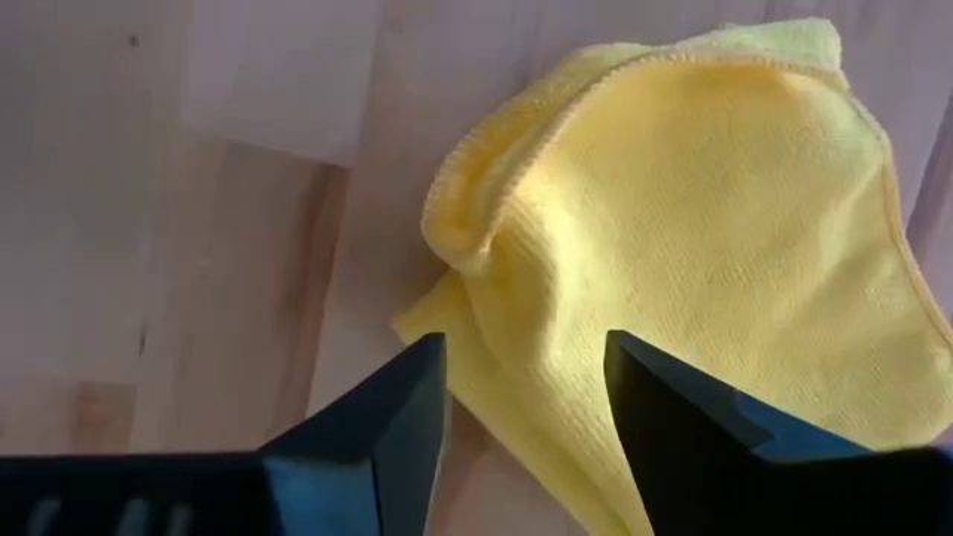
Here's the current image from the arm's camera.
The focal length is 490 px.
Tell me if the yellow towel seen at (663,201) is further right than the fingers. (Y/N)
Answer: Y
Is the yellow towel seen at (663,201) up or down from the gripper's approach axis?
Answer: up
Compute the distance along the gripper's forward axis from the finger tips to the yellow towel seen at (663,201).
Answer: 6.3 centimetres
